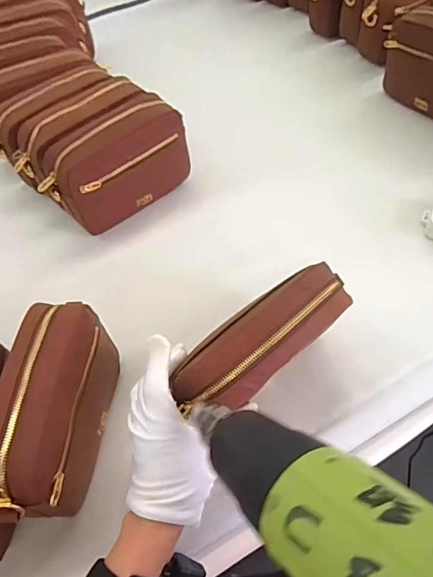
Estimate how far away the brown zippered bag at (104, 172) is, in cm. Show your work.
Endpoints: (38, 193), (178, 111)
Actual span ≈ 22.5 cm
Span in pixels = √((178 − 38)² + (193 − 111)²) = 162 px
Focal length ≈ 430 px
Distance = focal length × actual span / span in pixels = 430 × 22.5 / 162 = 59.7 cm
